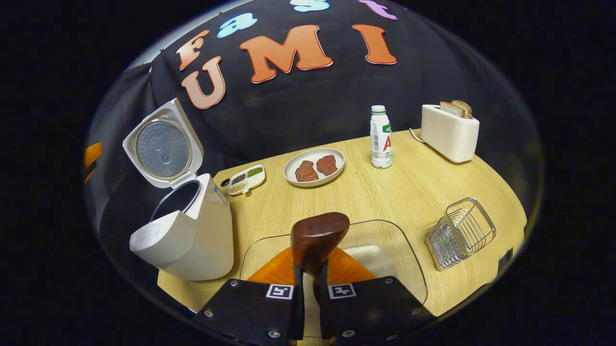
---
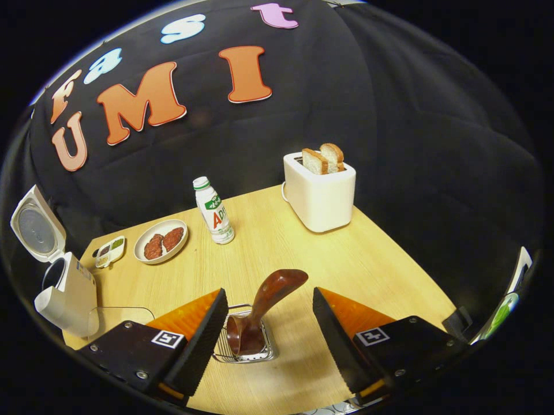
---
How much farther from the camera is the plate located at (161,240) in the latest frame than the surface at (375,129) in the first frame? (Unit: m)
0.153 m.
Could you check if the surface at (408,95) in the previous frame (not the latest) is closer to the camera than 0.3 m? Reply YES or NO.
NO.
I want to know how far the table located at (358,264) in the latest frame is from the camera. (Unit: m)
0.332 m.
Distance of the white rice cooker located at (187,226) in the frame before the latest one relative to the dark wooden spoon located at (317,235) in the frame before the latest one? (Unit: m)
0.220 m.
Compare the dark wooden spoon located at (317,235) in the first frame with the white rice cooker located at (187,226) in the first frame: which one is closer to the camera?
The dark wooden spoon.
